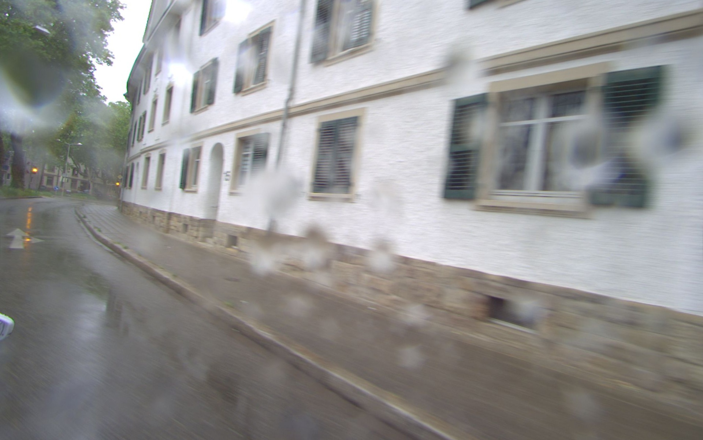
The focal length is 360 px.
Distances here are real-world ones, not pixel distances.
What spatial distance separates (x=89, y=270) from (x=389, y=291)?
238 inches

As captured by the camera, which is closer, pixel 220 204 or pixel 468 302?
pixel 468 302

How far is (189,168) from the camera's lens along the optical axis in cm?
1405

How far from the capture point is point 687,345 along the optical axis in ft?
11.5

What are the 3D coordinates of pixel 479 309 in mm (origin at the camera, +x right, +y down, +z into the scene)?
(1793, 1080, 5108)

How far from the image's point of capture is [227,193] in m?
11.2

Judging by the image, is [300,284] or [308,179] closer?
[300,284]

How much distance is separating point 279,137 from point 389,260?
4769 millimetres

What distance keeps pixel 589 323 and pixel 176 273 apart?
708 cm

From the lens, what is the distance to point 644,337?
12.7ft

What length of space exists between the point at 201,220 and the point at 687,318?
40.9 ft

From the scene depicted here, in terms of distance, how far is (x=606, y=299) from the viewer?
4127 millimetres

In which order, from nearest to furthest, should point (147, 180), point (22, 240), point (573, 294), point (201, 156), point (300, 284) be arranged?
point (573, 294), point (300, 284), point (22, 240), point (201, 156), point (147, 180)

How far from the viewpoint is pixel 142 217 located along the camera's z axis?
1870 cm

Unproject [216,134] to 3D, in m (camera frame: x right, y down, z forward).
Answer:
(-4.58, -3.09, 12.15)

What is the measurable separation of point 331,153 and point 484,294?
4.21 m

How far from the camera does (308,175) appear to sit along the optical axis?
8282mm

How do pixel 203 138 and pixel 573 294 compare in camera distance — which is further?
pixel 203 138

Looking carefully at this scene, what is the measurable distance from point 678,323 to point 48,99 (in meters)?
42.9

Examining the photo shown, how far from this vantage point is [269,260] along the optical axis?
8.99m

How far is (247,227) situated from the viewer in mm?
9972

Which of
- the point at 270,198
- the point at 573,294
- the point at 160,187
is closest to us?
the point at 573,294

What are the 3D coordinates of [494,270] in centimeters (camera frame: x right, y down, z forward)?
(199, 54, 507)
